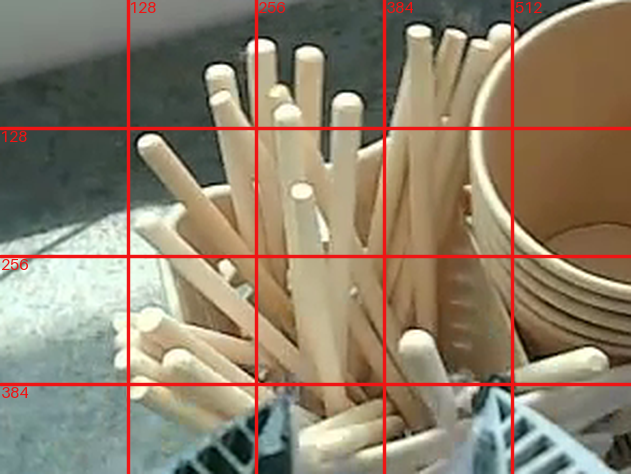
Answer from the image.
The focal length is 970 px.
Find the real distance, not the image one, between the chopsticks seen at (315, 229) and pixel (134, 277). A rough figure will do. 0.23m.
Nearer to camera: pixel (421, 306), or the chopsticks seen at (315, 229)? The chopsticks seen at (315, 229).
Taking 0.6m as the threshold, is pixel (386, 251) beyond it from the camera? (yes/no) No.
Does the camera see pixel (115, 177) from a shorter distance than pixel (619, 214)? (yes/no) No.
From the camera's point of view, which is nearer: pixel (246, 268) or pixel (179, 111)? Pixel (246, 268).
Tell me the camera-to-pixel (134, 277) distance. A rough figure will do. 0.41m.
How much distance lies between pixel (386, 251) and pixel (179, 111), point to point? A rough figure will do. 0.25m.
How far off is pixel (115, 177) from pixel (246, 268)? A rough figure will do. 0.23m.
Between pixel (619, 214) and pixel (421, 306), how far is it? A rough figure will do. 0.06m.
